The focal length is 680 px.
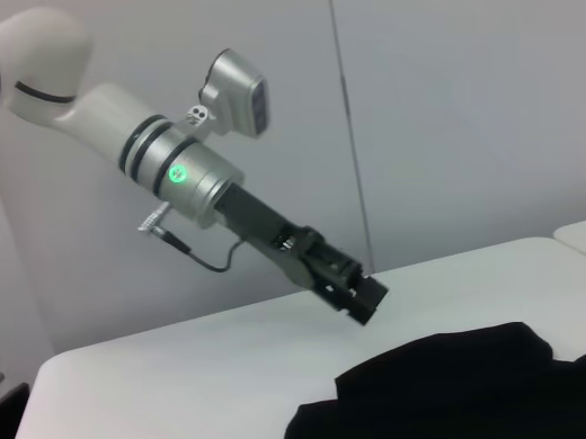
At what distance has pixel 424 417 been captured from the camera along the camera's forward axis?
50.8 cm

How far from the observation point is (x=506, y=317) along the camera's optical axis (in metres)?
0.636

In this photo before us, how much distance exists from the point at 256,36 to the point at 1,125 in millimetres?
301

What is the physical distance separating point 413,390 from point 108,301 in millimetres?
452

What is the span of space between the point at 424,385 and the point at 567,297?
0.198 m

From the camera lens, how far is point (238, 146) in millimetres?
825

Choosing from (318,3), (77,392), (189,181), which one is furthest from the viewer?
(318,3)

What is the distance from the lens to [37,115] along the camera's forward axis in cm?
55.0

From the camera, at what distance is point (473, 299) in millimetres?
685

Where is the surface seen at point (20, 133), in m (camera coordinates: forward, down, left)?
(0.784, -0.097, 0.305)

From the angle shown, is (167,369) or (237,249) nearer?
(167,369)

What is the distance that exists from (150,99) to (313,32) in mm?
204

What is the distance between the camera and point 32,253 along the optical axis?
830 millimetres

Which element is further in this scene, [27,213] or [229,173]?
[27,213]

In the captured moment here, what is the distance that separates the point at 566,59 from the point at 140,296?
599 mm

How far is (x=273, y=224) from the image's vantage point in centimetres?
53.4

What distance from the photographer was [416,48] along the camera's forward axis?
0.811 metres

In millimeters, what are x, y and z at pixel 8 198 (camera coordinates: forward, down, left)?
(805, -24, 328)

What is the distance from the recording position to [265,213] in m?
0.537

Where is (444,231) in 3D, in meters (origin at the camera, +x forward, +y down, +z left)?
(0.889, 0.016, -0.198)

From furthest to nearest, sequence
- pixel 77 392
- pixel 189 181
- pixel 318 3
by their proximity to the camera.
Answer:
pixel 318 3 > pixel 77 392 > pixel 189 181

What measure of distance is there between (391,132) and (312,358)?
1.089 ft

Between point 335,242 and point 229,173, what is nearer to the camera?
point 229,173
